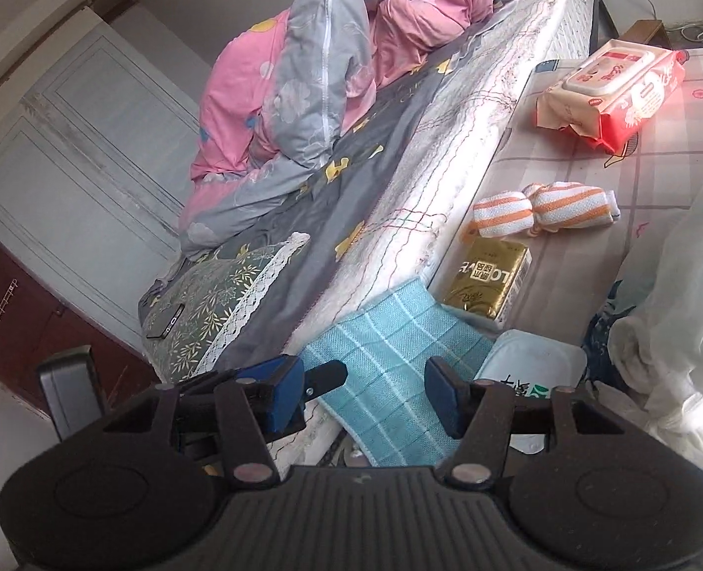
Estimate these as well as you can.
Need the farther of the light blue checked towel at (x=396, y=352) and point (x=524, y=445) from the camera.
light blue checked towel at (x=396, y=352)

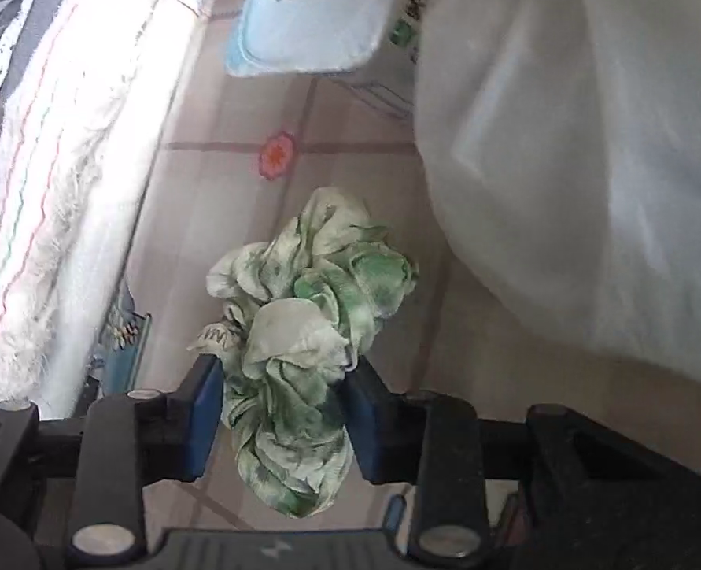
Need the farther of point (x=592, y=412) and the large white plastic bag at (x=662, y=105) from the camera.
point (x=592, y=412)

